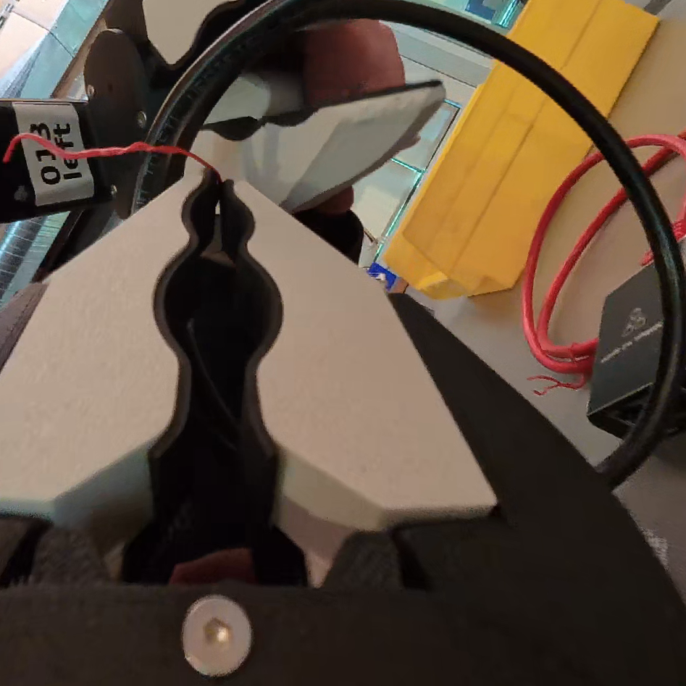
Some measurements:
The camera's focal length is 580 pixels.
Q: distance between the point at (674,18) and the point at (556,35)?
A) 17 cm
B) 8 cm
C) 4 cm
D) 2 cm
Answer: B) 8 cm
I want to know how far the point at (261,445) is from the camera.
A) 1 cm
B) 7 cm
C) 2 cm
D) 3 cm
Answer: B) 7 cm
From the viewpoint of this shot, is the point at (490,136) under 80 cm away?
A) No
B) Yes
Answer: B) Yes
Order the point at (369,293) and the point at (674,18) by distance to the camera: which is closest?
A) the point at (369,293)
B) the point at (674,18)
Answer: A) the point at (369,293)
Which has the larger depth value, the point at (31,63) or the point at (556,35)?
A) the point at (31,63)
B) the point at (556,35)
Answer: A) the point at (31,63)
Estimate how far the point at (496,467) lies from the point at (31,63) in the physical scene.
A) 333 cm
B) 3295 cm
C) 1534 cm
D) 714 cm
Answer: A) 333 cm
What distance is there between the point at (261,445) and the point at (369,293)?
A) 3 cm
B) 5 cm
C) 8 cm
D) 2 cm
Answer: A) 3 cm
